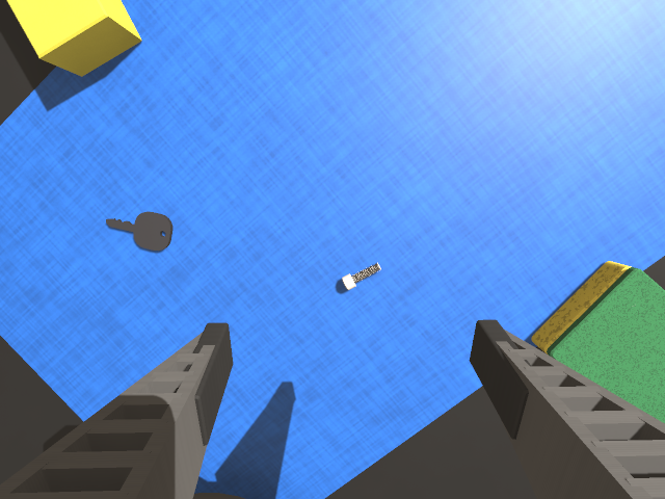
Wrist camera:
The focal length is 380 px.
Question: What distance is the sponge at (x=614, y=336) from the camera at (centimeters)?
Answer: The camera is 22.0 centimeters from the sponge at (x=614, y=336).

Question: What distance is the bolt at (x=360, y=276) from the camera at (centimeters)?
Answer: The camera is 24.3 centimeters from the bolt at (x=360, y=276).

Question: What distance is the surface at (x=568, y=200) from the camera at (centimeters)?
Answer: The camera is 23.5 centimeters from the surface at (x=568, y=200).

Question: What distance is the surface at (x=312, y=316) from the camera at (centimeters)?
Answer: The camera is 25.6 centimeters from the surface at (x=312, y=316).

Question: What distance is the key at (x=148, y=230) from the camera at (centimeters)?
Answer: The camera is 25.0 centimeters from the key at (x=148, y=230).

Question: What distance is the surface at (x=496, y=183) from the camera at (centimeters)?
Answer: The camera is 23.6 centimeters from the surface at (x=496, y=183).

